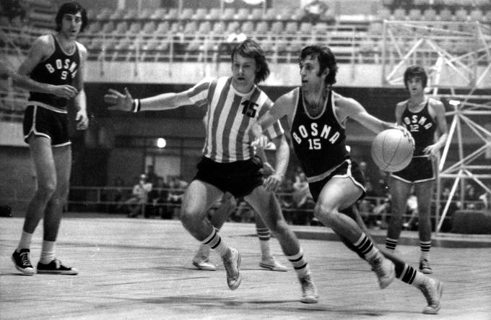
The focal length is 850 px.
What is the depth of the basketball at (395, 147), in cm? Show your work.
Endpoints: (392, 128), (392, 172)
Physical size ≈ 30.3 cm
Size in the image = 172 − 128 = 44 px
Distance from the camera = focal length × physical size / size in the image = 850 × 30.3 / 44 = 585.3 cm
